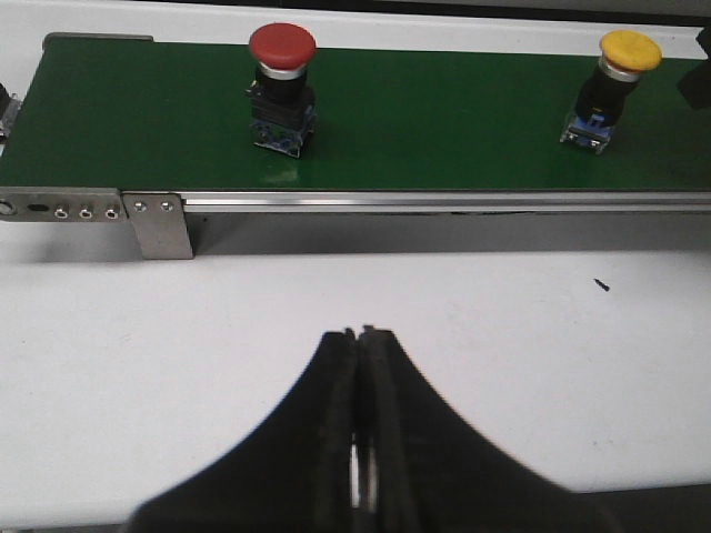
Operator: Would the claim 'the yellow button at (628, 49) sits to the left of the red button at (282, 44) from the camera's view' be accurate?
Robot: no
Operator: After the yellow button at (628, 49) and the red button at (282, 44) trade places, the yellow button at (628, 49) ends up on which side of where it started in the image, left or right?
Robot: left
